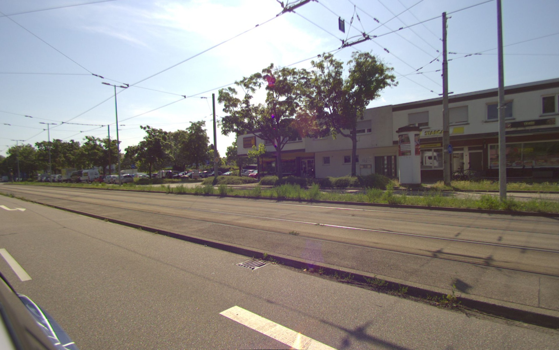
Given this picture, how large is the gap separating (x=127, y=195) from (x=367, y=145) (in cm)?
2195

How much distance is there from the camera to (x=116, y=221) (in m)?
9.67

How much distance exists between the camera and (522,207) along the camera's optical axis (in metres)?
8.33

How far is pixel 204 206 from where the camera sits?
12989mm

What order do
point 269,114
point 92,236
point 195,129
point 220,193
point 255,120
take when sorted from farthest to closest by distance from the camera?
point 195,129 → point 255,120 → point 269,114 → point 220,193 → point 92,236

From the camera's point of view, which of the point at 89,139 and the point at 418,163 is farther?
the point at 89,139

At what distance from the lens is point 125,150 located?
4619 cm

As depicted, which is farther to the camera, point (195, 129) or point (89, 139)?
point (89, 139)

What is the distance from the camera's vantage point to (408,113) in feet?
86.7

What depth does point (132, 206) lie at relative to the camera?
14182 millimetres

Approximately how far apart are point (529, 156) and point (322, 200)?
20.6 m

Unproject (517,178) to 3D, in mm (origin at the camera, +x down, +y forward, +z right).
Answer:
(331, 22082, 18398)

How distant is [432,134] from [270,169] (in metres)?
23.0

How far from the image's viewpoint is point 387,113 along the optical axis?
1086 inches

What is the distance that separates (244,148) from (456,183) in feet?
89.6

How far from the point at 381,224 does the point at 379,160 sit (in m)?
24.7

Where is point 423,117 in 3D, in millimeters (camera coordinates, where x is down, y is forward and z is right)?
(-4828, 25667, 13123)

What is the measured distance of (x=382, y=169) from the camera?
30.5 m

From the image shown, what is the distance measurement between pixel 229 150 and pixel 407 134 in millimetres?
52086

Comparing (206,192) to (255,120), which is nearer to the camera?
(206,192)

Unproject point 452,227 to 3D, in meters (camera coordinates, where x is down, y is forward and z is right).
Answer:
(1.22, 6.82, 4.17)

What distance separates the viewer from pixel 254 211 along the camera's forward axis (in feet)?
34.7

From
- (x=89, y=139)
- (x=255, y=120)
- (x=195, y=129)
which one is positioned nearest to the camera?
(x=255, y=120)
